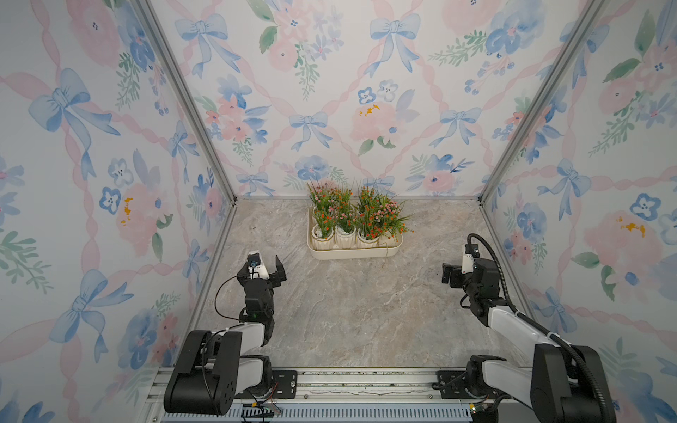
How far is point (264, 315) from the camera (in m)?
0.691
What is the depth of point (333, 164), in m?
1.139
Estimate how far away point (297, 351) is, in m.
0.818
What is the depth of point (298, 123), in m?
0.988
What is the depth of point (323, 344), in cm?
83.2
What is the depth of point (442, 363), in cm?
80.0
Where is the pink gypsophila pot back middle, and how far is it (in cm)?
(346, 230), 103.1 cm
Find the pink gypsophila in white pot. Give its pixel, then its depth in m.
(322, 197), 1.001 m
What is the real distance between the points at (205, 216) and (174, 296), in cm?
34.2
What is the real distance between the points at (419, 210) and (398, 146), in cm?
31.1
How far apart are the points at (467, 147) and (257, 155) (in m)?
0.860
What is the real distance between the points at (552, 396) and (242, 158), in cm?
115.5
